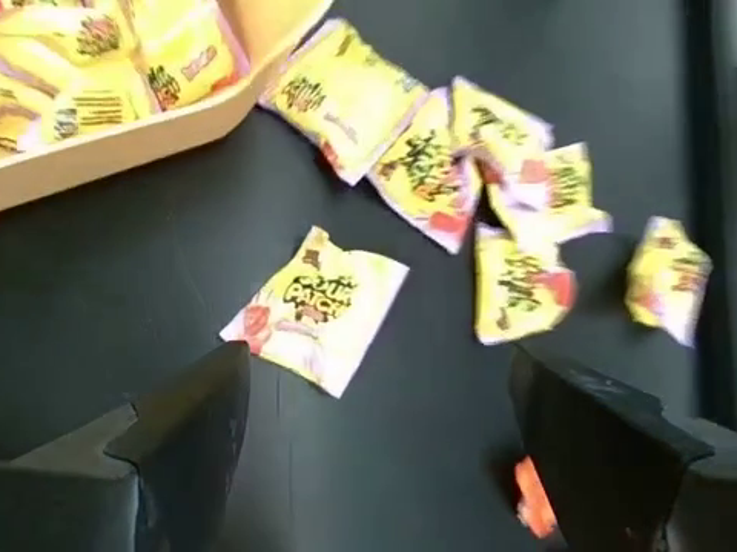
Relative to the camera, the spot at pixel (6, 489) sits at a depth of 3.6 cm.
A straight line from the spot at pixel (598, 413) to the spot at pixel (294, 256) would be 21.9 cm long.
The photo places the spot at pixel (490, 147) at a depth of 30.5 cm.
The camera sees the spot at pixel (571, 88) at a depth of 37.3 cm.
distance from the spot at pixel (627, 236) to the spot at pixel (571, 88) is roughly 11.5 cm
